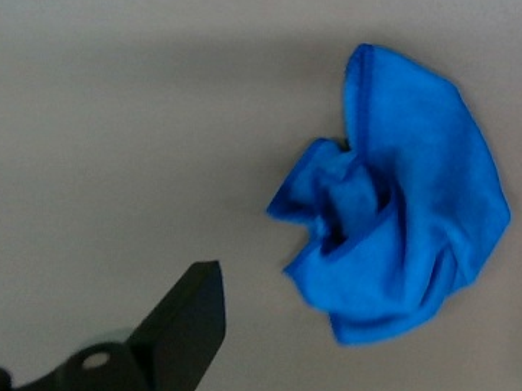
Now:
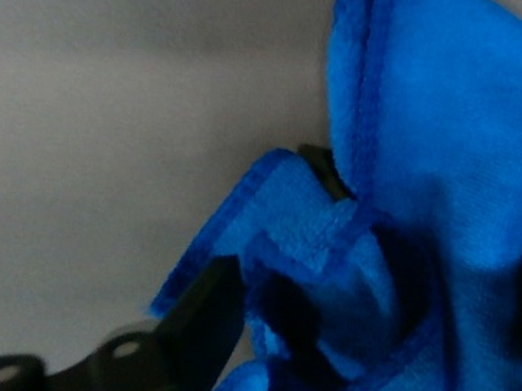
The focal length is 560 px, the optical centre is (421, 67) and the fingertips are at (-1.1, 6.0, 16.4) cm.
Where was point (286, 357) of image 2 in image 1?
[328, 235]
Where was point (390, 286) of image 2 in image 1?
[373, 190]
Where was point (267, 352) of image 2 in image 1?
[318, 237]
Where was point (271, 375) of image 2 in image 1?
[322, 244]
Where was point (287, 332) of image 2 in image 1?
[328, 220]
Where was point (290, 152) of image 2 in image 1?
[327, 139]
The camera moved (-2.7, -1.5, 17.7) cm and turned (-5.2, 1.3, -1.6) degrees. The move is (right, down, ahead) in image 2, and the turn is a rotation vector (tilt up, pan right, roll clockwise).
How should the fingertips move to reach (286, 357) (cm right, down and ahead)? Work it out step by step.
In image 1: (328, 235)
Lens distortion: small
With the camera's turn undone = (328, 235) rotated by (5.2, -1.3, 1.6) degrees = (313, 179)
Parallax in y = 179 - 357 = -178 px
Pixels from centre = 179 - 67 = 112 px
Depth = (focal length · move down - pixels from centre · move ahead) / parallax = (560 · (-1.5) - 112 · 17.7) / (-178) = (-840 - 1982.4) / (-178) = -2822.4 / (-178) = 15.9 cm
Right of the camera = (x - centre x) · depth / focal length = (286 - 421) · 15.9 / 560 = -3.8 cm
Down from the camera = (y - centre y) · depth / focal length = (357 - 67) · 15.9 / 560 = 8.2 cm
From the fingertips = (right, down, depth) - fingertips = (-3.8, 8.2, 15.9) - (-1.1, 6.0, 16.4) = (-2.7, 2.2, -0.5) cm
Would the fingertips close on that exact spot? no
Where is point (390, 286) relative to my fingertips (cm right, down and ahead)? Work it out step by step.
In image 1: (373, 190)
Lens distortion: small
With the camera's turn undone = (373, 190) rotated by (5.2, -1.3, 1.6) degrees = (358, 136)
Parallax in y = 136 - 286 = -150 px
Pixels from centre = 136 - 67 = 69 px
Depth = (focal length · move down - pixels from centre · move ahead) / parallax = (560 · (-1.5) - 69 · 17.7) / (-150) = (-840 - 1221.3) / (-150) = -2061.3 / (-150) = 13.7 cm
Right of the camera = (x - centre x) · depth / focal length = (390 - 421) · 13.7 / 560 = -0.8 cm
Down from the camera = (y - centre y) · depth / focal length = (286 - 67) · 13.7 / 560 = 5.4 cm
From the fingertips = (right, down, depth) - fingertips = (-0.8, 5.4, 13.7) - (-1.1, 6.0, 16.4) = (0.3, -0.6, -2.7) cm
Would the fingertips close on that exact spot? maybe
